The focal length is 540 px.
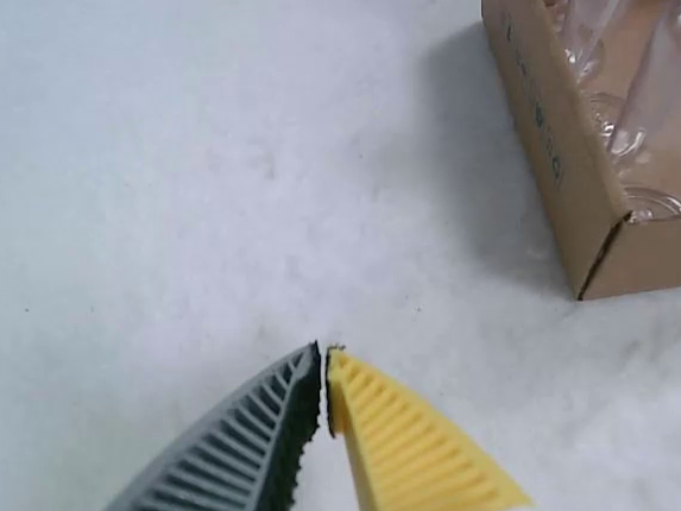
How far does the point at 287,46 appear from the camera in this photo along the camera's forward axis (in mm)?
295

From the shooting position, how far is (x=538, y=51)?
19.7cm

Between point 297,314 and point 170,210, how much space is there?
86 millimetres

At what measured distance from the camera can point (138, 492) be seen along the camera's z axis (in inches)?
3.35

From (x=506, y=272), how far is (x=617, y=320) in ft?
0.133

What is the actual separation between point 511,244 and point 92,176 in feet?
0.673

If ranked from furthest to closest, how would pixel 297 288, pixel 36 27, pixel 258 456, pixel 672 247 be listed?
pixel 36 27 > pixel 297 288 > pixel 672 247 > pixel 258 456

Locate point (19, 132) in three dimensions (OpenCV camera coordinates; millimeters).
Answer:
(-176, -67, 302)

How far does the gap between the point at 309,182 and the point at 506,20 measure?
11.1 centimetres

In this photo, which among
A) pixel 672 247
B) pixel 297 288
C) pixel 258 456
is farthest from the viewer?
pixel 297 288

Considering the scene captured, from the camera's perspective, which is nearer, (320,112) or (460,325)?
(460,325)

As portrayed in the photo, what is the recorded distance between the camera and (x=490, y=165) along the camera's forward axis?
0.752 ft

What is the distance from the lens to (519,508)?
0.081m

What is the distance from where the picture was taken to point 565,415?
0.560ft

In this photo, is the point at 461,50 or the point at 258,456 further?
the point at 461,50

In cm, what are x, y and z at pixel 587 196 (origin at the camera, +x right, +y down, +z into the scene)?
(7.6, -1.8, 16.5)

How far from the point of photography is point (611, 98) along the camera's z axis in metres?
0.232

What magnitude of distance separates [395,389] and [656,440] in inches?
3.94

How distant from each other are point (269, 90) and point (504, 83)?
117 millimetres

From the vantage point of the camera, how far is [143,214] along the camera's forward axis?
0.254 metres

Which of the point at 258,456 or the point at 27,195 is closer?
the point at 258,456

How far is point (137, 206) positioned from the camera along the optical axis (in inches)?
10.15

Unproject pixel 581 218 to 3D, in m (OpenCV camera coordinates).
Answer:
(0.078, -0.012, 0.173)
